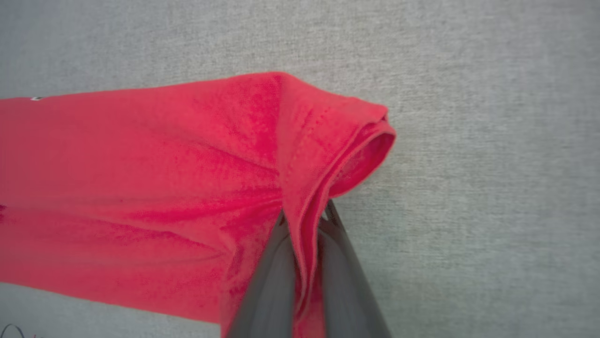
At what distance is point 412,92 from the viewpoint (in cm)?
10.7

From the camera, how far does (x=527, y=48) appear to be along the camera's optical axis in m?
0.097

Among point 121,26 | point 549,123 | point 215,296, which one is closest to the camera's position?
point 549,123

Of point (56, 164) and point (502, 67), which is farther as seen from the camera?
point (56, 164)

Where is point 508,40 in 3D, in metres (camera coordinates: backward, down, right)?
(-0.099, -0.059, 0.096)

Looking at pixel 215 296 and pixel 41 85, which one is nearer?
pixel 215 296

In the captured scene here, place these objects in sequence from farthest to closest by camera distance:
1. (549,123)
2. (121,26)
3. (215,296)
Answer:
1. (121,26)
2. (215,296)
3. (549,123)

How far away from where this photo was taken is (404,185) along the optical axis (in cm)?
10.6

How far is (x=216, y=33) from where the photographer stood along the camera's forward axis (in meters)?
0.131

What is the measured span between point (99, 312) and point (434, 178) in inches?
9.10

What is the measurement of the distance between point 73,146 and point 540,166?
260mm

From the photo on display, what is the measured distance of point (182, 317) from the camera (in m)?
0.136

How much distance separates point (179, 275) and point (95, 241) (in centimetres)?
6.6

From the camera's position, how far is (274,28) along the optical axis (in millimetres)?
123

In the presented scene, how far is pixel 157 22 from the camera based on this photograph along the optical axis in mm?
142

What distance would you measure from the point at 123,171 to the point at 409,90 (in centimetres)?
16.5

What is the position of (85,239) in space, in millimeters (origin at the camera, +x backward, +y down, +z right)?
(-148, 47, -141)

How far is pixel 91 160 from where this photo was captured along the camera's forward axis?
0.471 feet

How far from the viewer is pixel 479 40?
10.2 centimetres

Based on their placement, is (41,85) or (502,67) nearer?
(502,67)

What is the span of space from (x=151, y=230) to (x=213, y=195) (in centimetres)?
5.0

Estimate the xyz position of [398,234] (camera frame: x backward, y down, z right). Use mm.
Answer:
(-107, 31, 47)

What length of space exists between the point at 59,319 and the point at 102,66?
19.7 cm
